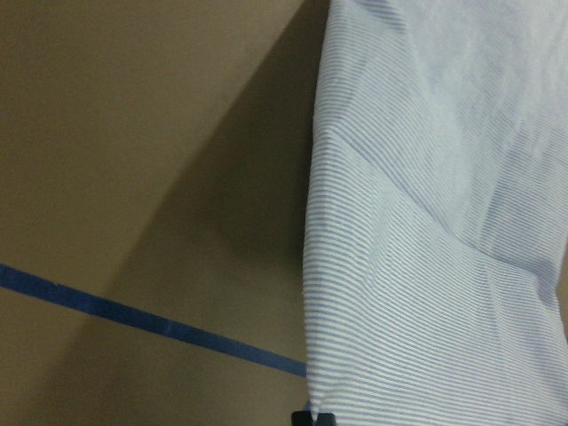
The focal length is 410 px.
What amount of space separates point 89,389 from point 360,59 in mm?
230

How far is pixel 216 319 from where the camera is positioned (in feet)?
0.775

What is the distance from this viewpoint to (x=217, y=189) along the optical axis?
222 millimetres

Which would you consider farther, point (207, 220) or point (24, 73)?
point (207, 220)

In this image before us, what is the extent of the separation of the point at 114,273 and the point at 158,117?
8.0 centimetres

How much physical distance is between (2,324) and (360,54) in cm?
23.0

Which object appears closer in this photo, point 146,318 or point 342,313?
point 342,313

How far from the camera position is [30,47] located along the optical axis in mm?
171

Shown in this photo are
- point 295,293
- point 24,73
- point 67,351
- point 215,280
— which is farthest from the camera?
point 295,293

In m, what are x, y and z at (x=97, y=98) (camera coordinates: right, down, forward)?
(-0.085, -0.053, 0.187)

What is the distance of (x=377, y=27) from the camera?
0.811 ft

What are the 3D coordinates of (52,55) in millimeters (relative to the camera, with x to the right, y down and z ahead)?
(-99, -68, 176)

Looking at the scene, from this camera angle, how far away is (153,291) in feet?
0.704

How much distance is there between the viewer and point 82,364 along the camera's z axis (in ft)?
0.654

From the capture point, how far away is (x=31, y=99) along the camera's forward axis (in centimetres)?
17.5

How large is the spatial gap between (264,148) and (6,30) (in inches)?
4.97

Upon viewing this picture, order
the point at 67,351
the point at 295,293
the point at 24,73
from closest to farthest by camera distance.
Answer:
the point at 24,73 < the point at 67,351 < the point at 295,293

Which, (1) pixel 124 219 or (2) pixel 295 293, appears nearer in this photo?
(1) pixel 124 219

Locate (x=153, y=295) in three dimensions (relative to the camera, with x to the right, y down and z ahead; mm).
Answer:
(-68, 42, 215)

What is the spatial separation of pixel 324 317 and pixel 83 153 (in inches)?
5.20

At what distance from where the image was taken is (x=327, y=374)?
17.8 centimetres

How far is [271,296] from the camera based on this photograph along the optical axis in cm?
25.4

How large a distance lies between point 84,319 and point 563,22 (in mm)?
417
